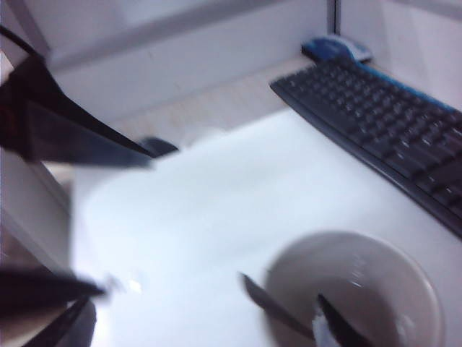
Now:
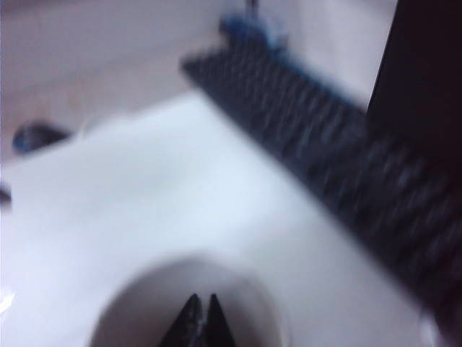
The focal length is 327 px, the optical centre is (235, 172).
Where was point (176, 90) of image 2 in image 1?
[264, 109]
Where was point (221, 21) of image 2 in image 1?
[303, 49]
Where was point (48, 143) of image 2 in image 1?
[162, 153]
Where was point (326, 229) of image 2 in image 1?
[430, 234]
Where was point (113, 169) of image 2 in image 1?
[220, 175]
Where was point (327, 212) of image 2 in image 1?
[430, 218]
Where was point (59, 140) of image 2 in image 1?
[171, 151]
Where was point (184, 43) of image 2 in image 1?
[269, 68]
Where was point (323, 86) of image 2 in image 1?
[417, 100]
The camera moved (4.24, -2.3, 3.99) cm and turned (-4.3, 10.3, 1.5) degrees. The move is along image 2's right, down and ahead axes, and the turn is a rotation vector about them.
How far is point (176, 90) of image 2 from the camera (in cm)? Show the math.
In image 1: (264, 109)
Lens distortion: small
Without the rotation = (264, 109) rotated by (4.3, -10.3, -1.5) degrees = (203, 83)
Parallax in x = 203 − 176 = 27 px
Pixels from centre = 203 − 235 = -32 px
Depth = (focal length × move right − pixels from centre × move ahead) ÷ parallax = (327 × 4.24 − (-32) × 3.99) ÷ 27 = (1386.48 − (-127.68)) ÷ 27 = 1514.16 ÷ 27 = 56.1 cm
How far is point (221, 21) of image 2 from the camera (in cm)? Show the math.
In image 1: (303, 49)
Lens distortion: small
Without the rotation = (303, 49) rotated by (4.3, -10.3, -1.5) degrees = (241, 22)
Parallax in x = 241 − 221 = 20 px
Pixels from centre = 241 − 235 = 6 px
Depth = (focal length × move right − pixels from centre × move ahead) ÷ parallax = (327 × 4.24 − 6 × 3.99) ÷ 20 = (1386.48 − 23.94) ÷ 20 = 1362.54 ÷ 20 = 68.1 cm
